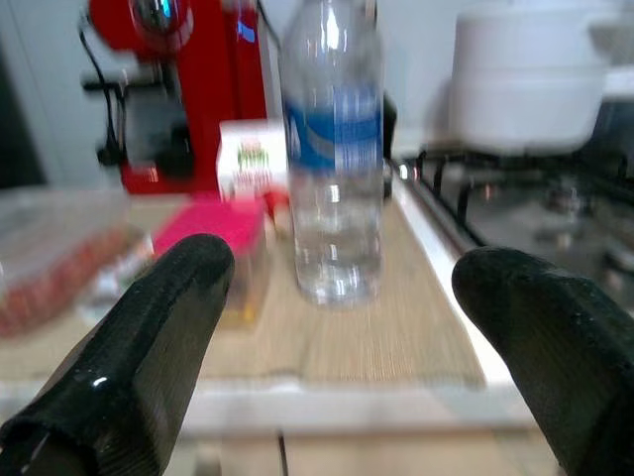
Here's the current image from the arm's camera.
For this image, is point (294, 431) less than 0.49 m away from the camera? Yes
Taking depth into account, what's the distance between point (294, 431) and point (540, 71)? They're about 469 mm apart.
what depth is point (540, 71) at The camera is 463 mm from point (540, 71).
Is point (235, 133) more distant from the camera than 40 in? No
